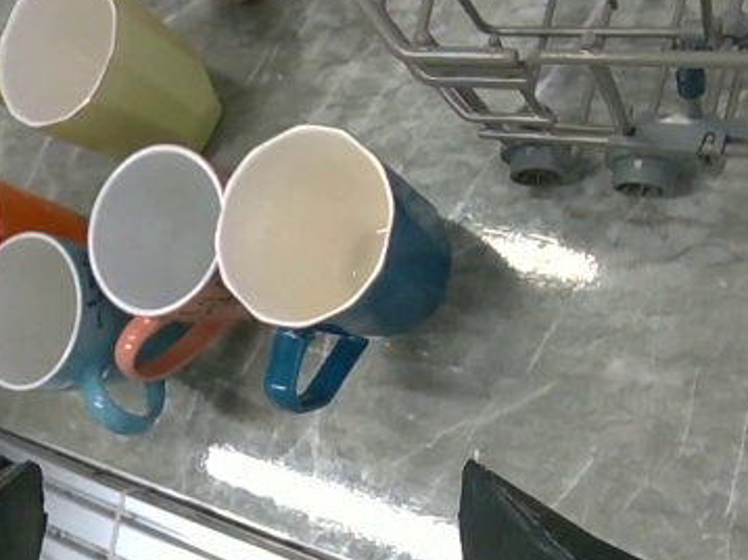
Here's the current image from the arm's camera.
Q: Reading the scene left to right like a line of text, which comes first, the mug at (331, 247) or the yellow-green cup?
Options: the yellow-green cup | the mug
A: the yellow-green cup
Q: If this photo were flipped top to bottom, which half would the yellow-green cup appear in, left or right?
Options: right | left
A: left
